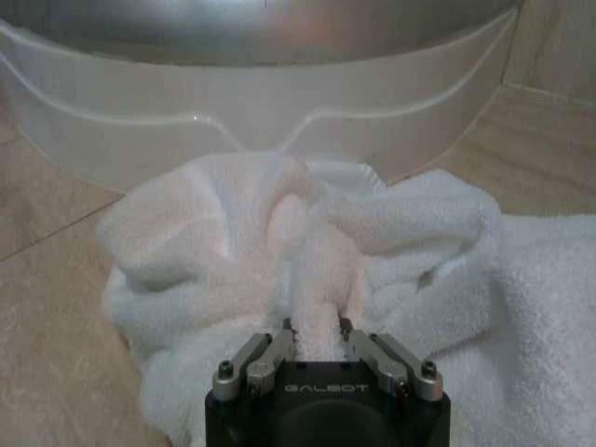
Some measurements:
Input: How long would a straight line from the spot at (71, 362) to the spot at (345, 83) be in centimeters?
Output: 41.7 cm
Input: please estimate depth for the spot at (127, 363)
Measure in centimeters.
Output: 32.3 cm
Input: Tell me which of the spot at (164, 146) and the spot at (71, 362) is more distant from the lens.
Output: the spot at (164, 146)
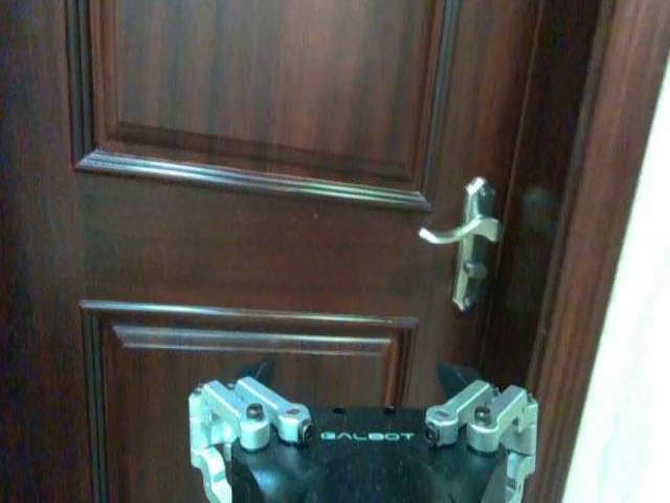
Input: How long would a straight line from the spot at (488, 323) to the spot at (54, 276) be in centimeters?
Output: 60.0 cm
Input: please estimate depth for the spot at (183, 219)
Measure in centimeters.
Output: 43.6 cm
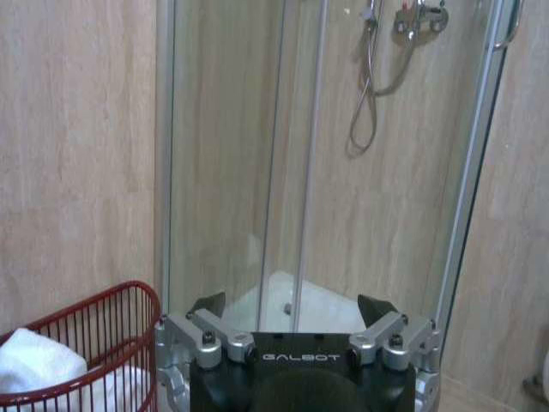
Input: How long would a straight line from the spot at (510, 140) to the spot at (473, 117) be in centimeters?
Output: 49.8 cm
Input: please estimate depth for the spot at (510, 140)
Measure in centimeters.
Output: 112.1 cm
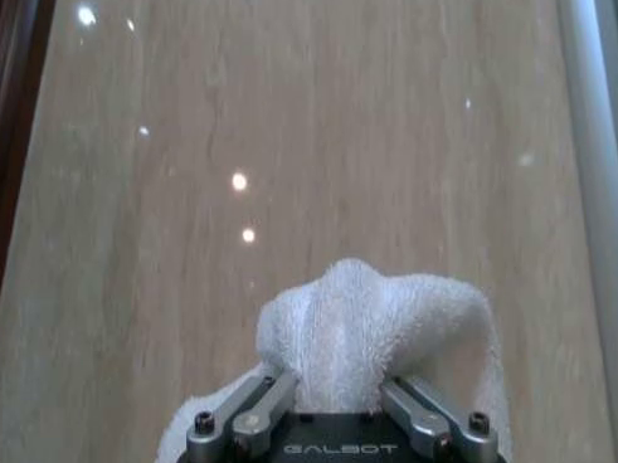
Input: How long would a straight line from the spot at (344, 152) to the spot at (543, 266) be in centimeters?
Output: 19.0 cm
Input: please estimate depth for the spot at (164, 233)
Measure in centimeters.
Output: 32.8 cm
